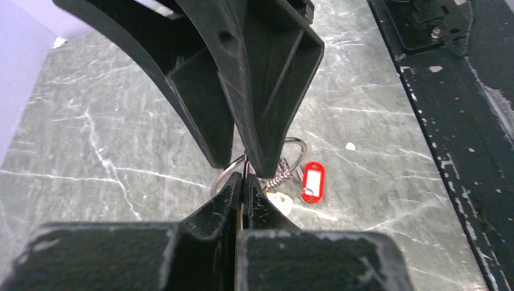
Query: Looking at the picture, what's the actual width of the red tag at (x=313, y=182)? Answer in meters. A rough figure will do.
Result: roughly 0.02 meters
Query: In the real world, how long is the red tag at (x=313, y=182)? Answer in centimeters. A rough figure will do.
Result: I'd say 5 centimeters.
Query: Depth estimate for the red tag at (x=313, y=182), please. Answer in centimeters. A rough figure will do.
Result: Roughly 27 centimeters from the viewpoint.
